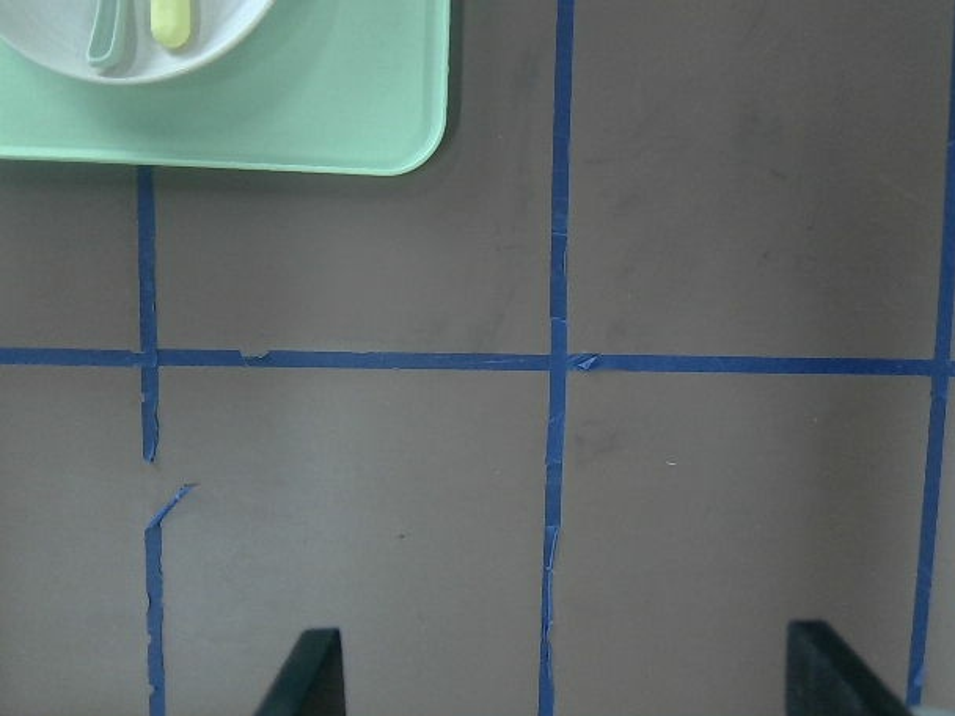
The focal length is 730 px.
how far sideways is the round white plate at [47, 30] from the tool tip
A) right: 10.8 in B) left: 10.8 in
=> B)
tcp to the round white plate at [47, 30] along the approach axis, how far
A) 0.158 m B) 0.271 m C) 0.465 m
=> B)
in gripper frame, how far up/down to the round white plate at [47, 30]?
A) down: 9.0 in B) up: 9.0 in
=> B)
